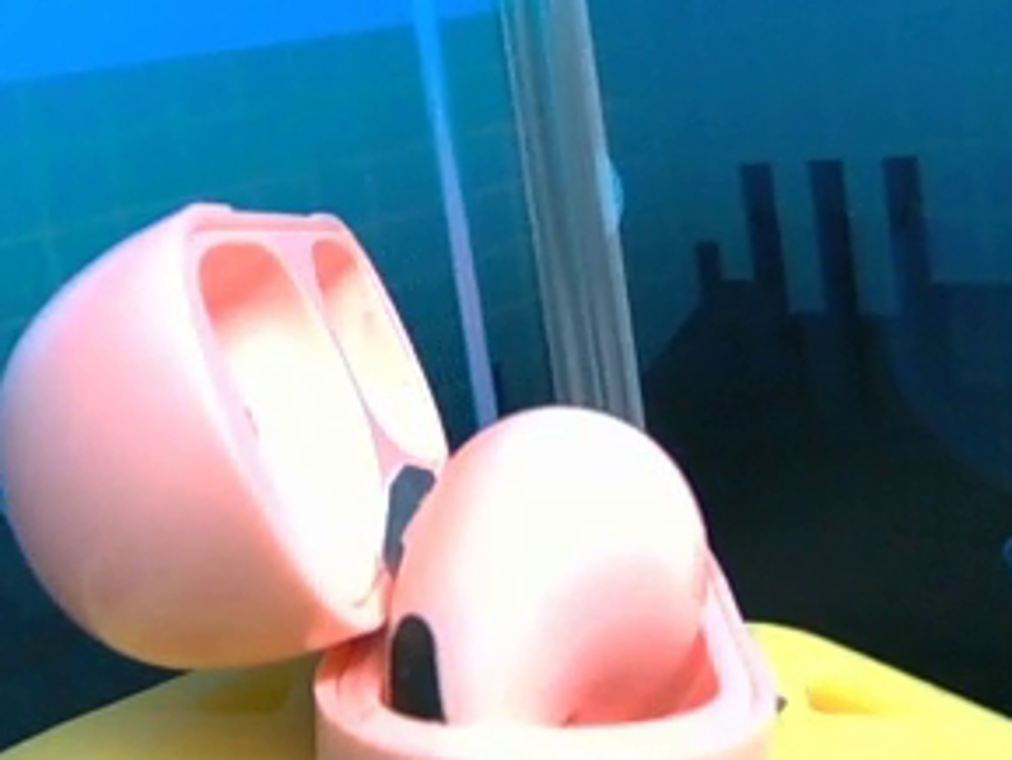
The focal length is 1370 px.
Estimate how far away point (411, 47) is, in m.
0.761
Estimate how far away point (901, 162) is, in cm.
69.8
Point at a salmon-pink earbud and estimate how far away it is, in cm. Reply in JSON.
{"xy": [551, 576], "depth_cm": 6.4}
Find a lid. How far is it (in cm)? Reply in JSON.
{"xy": [218, 418], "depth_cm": 6.2}
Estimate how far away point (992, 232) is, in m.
0.675
